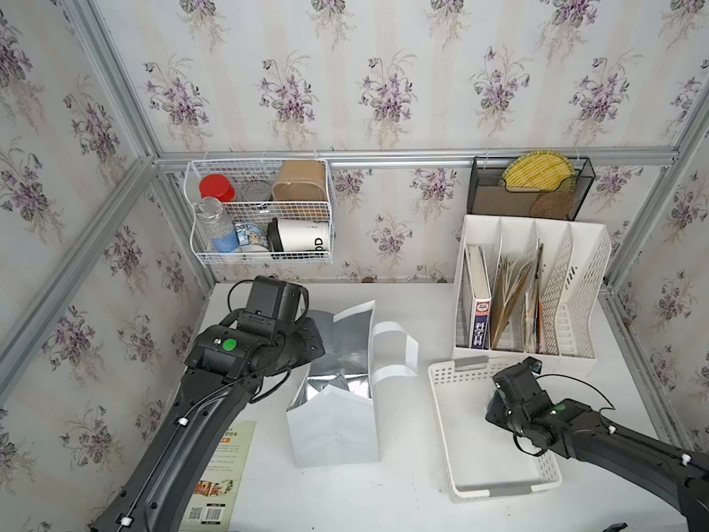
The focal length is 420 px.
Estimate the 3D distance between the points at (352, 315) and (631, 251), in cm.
83.0
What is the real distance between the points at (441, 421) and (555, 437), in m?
0.279
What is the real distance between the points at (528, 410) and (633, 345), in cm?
63.4
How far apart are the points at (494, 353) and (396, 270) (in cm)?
42.1
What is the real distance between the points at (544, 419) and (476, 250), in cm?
43.8
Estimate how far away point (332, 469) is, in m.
0.889
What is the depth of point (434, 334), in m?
1.123
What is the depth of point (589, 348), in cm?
99.4
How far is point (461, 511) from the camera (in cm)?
82.5
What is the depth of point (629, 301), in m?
1.210
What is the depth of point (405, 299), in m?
1.258
